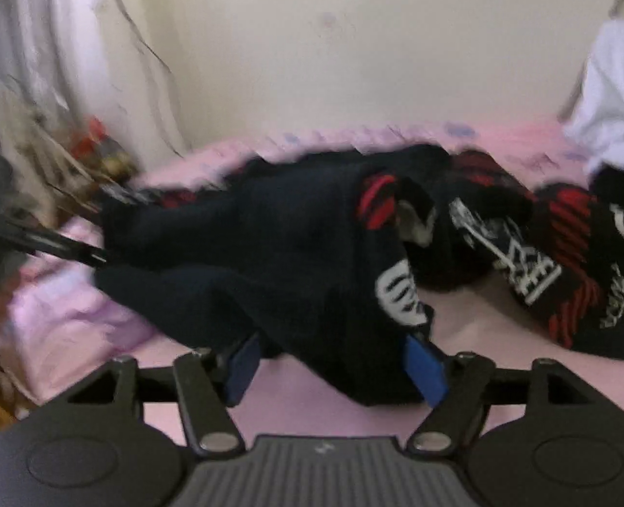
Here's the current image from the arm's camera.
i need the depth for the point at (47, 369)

About 28.4 cm.

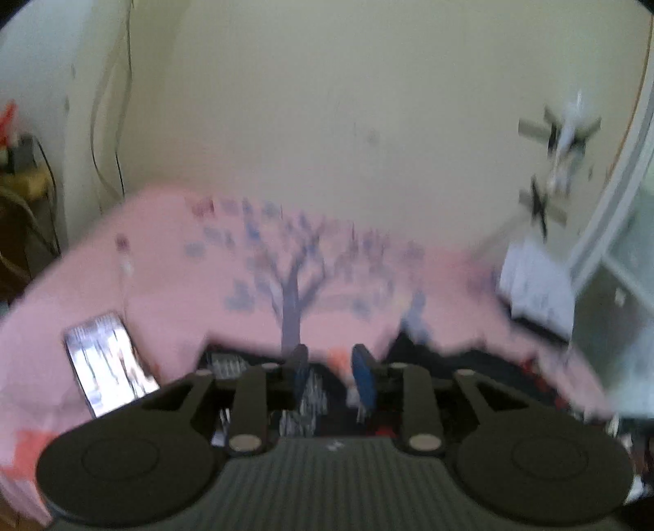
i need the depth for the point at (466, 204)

About 64.3 cm.

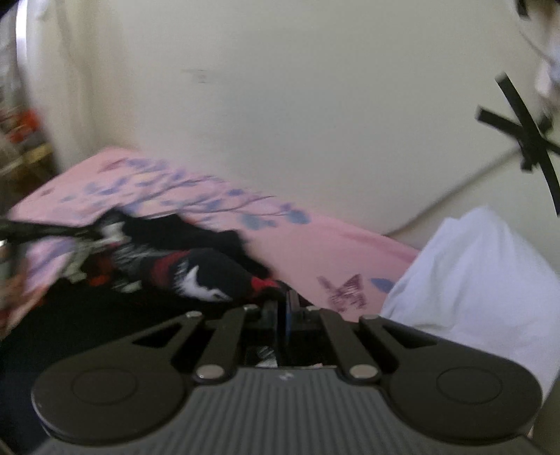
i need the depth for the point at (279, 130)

About 37.9 cm.

